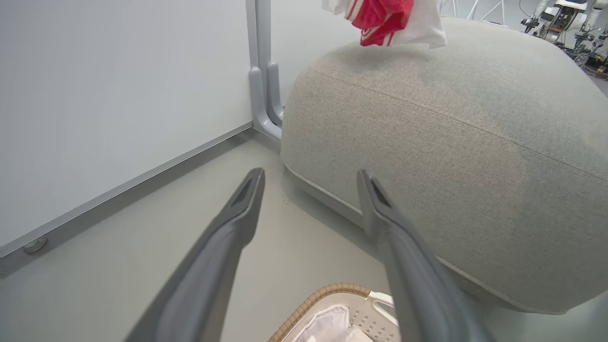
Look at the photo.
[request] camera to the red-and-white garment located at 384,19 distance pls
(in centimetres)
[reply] 35.4 cm.
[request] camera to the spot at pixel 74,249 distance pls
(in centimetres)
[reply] 38.5 cm.
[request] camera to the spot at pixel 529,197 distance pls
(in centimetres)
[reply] 25.8 cm.
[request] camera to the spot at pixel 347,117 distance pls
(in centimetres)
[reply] 35.8 cm.
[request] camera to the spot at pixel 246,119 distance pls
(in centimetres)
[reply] 67.3 cm.
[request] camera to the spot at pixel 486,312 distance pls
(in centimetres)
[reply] 39.9 cm.
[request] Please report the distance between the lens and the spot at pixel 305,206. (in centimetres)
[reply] 54.9 cm.
